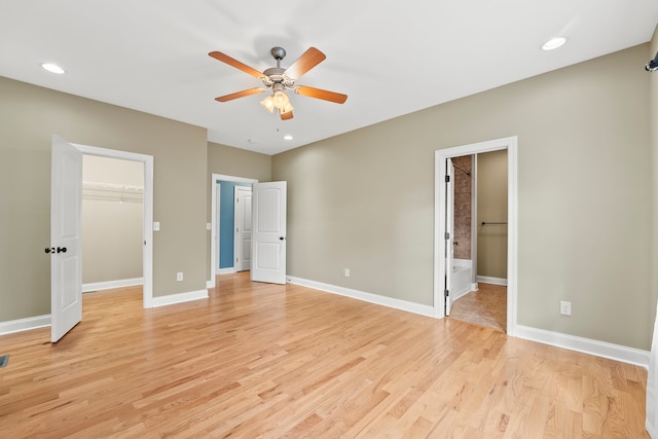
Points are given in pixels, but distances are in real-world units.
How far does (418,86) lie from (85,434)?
13.0ft

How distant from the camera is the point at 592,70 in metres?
2.58

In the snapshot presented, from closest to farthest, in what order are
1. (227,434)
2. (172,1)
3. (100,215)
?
1. (227,434)
2. (172,1)
3. (100,215)

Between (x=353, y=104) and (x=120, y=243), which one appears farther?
(x=120, y=243)

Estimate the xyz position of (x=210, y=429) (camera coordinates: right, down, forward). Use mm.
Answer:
(-699, 1234, 1625)

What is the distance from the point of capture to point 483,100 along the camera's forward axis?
3199mm

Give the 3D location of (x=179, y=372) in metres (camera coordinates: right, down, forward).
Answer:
(-1.21, 1.24, 2.24)

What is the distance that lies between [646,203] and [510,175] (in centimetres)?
104

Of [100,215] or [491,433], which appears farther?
[100,215]

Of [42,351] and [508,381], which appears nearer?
[508,381]

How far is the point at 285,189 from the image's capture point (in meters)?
5.51

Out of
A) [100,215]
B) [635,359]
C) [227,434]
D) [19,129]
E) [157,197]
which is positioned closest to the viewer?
[227,434]

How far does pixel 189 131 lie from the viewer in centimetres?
434

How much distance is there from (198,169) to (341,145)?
239 cm

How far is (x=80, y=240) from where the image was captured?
3480 millimetres

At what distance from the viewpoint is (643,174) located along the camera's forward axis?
2.36 metres

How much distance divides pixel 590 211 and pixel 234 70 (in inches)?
145

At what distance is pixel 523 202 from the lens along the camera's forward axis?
9.63ft

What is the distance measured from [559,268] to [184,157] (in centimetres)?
501

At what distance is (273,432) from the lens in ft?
5.27

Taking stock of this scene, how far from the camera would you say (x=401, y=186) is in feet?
13.0

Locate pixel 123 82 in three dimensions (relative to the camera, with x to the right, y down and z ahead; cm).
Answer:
(-227, -151, 306)

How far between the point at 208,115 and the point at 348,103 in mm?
2018
